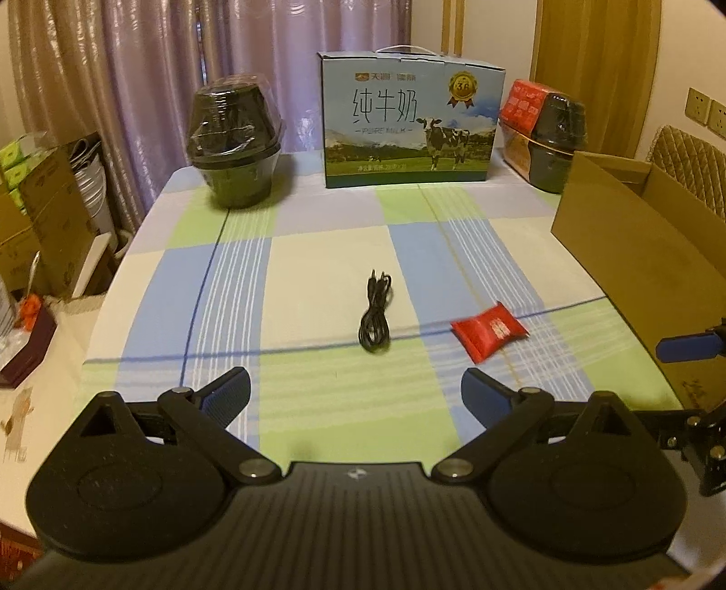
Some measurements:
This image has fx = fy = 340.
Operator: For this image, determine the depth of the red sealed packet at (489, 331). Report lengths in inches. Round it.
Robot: 11 inches.
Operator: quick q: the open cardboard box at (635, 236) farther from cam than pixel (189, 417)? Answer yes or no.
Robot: Yes.
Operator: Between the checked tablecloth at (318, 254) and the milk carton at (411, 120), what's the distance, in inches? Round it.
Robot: 9 inches.
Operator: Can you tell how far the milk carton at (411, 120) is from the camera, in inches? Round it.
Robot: 17 inches.
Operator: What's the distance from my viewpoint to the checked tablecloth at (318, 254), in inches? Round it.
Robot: 15 inches.
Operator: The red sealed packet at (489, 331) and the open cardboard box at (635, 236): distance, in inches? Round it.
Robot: 8 inches.
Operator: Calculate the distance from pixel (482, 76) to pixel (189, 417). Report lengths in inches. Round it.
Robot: 20 inches.
